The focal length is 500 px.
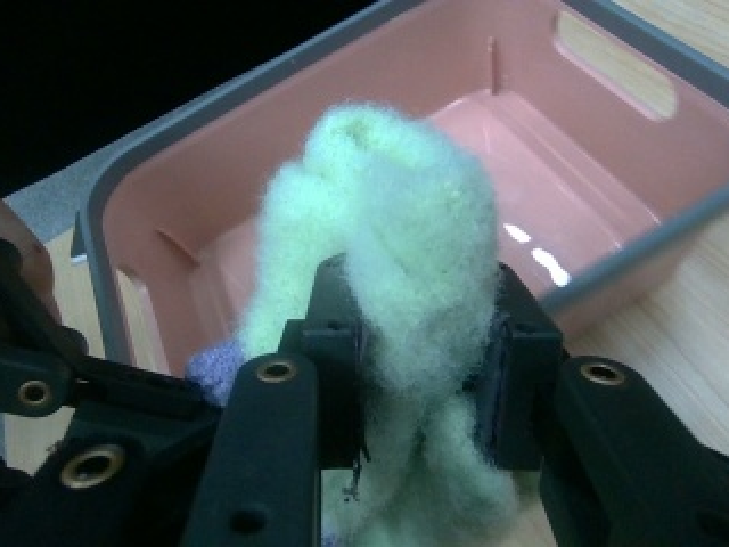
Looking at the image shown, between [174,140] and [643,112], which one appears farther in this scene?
[174,140]

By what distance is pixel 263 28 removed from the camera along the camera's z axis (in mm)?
1143

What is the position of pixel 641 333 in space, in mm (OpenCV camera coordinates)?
(132, 29, 237)

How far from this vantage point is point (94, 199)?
0.840ft

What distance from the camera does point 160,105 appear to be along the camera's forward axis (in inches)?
46.55

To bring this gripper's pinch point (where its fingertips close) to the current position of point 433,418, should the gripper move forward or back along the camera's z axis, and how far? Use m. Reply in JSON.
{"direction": "back", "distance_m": 0.029}

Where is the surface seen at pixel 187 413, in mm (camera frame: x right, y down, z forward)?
(-32, 26, 91)

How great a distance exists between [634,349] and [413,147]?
201mm

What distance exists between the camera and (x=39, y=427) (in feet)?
0.97

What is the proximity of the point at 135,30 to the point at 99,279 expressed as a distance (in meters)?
1.02

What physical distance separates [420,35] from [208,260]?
191mm

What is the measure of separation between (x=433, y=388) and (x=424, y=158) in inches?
1.49

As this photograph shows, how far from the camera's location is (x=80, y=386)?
0.08m

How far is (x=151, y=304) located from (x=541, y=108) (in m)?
0.26

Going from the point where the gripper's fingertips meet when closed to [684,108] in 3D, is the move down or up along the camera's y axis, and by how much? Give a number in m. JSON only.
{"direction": "up", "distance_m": 0.078}

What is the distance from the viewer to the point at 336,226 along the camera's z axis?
8.6cm

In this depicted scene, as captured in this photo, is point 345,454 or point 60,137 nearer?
point 345,454

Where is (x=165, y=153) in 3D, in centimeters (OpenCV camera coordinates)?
(-11.0, -6.6, 27.3)

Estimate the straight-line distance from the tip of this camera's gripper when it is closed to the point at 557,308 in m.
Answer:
0.08

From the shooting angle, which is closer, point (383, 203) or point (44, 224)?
point (383, 203)

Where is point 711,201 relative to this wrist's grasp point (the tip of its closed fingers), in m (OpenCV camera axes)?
(0.110, -0.031, 0.055)

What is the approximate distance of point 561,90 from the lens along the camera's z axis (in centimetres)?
28.2

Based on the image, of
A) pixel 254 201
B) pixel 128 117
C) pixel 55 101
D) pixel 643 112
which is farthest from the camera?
pixel 128 117

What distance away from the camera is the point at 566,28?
10.84 inches

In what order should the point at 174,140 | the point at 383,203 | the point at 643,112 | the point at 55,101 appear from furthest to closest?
the point at 55,101
the point at 174,140
the point at 643,112
the point at 383,203

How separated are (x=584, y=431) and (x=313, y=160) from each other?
60mm

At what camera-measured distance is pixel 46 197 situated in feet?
4.26
